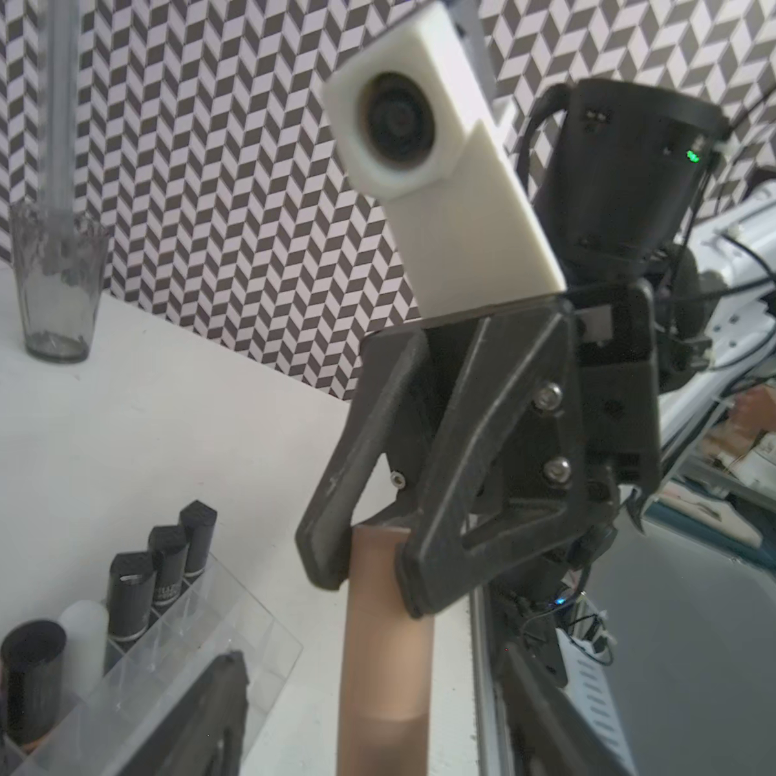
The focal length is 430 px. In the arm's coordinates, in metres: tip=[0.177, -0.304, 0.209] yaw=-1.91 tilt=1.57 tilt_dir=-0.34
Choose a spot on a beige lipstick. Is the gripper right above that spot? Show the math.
Beige lipstick: pixel (383, 645)
Spot straight below the gripper: (356, 663)
Gap right in the picture ~ 0.005 m
Gap up in the picture ~ 0.002 m
Picture right, in the arm's axes = (cos(yaw), sin(yaw)) = (cos(-1.91), sin(-1.91)) = (-0.333, -0.943)
Picture up, in the arm's axes = (-sin(yaw), cos(yaw)) = (0.943, -0.333)
Move = gap right * picture right + gap up * picture up = 0.005 * (-0.333, -0.943) + 0.002 * (0.943, -0.333) = (0.000, -0.005) m
Goal = tip + move = (0.177, -0.304) + (0.000, -0.005) = (0.177, -0.309) m
Length of the move = sqrt(0.000**2 + (-0.005)**2) = 0.005 m
Lined up (within 0.02 m)? 0.005 < 0.02, so yes
